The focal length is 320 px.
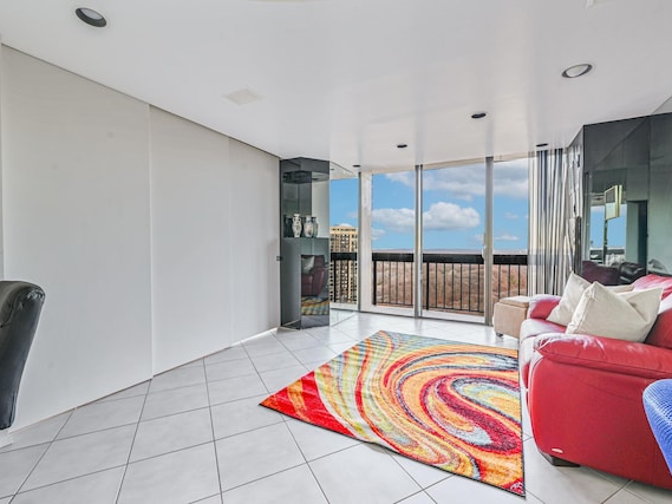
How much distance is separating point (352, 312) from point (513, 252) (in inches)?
102

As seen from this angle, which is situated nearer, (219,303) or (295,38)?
(295,38)

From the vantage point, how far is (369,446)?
1784 millimetres

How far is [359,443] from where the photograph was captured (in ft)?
5.96

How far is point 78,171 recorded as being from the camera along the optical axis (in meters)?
2.26

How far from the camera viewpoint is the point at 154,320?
2.80 m

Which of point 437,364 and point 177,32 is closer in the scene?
point 177,32

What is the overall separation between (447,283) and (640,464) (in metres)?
3.82

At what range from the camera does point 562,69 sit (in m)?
2.06

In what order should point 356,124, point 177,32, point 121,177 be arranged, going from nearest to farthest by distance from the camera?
point 177,32
point 121,177
point 356,124

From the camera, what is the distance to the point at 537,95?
2.43 metres

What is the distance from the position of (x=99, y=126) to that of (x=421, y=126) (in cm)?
271

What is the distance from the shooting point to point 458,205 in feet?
15.3

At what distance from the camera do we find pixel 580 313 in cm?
182

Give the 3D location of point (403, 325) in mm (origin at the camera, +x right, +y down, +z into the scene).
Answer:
(939, 1016, 4347)

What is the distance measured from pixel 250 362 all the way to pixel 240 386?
1.70ft

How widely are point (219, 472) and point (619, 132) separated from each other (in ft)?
13.7

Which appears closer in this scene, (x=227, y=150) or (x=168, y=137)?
(x=168, y=137)

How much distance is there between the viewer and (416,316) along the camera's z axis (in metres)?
4.80

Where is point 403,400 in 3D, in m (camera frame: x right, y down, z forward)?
(0.49, 1.07, 2.26)

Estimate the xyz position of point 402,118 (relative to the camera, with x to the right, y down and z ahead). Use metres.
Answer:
(0.62, -1.23, 2.90)

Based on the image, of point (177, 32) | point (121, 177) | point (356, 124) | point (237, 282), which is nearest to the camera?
point (177, 32)

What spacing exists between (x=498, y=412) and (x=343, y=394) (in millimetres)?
1072
